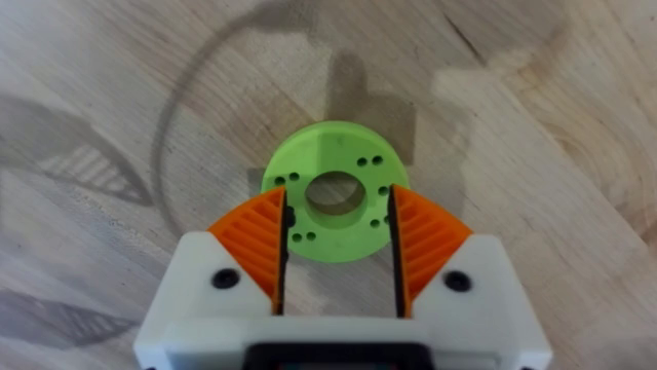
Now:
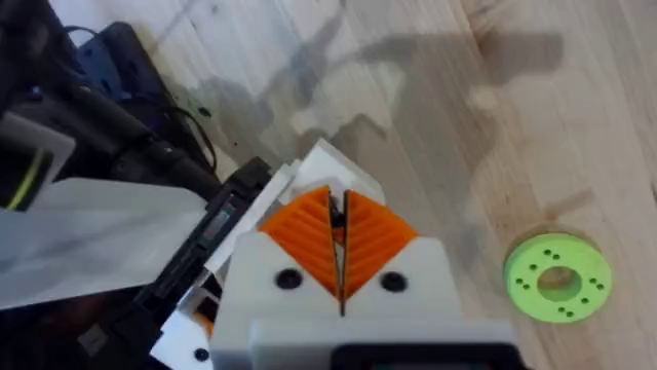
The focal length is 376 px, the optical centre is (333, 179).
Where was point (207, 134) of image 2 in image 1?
out of view
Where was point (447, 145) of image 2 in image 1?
[139, 87]
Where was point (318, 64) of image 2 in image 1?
out of view
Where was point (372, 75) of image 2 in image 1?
out of view
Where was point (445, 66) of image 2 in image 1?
out of view
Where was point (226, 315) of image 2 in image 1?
on the gripper
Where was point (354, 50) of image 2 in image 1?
out of view
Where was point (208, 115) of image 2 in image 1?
out of view
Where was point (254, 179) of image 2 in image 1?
moved
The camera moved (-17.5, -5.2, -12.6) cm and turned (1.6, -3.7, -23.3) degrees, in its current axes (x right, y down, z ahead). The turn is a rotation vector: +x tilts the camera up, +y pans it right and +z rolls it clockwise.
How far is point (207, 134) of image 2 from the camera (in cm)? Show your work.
Same point in image 1: out of view, so can't triangulate
Depth by eye: about 39.4 cm
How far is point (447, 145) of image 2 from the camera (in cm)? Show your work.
Same point in image 1: (139, 87)
Lens distortion: small
Without the rotation = (139, 87) rotated by (-1.6, 3.7, 23.3) degrees = (217, 38)
Shift in x = 217 - 447 = -230 px
Pixels from centre = 217 - 333 = -116 px
Depth = (focal length * move right - pixels from centre * move ahead) / shift = (376 * (-17.5) - (-116) * (-12.6)) / (-230) = (-6580 - 1461.6) / (-230) = -8041.6 / (-230) = 35.0 cm
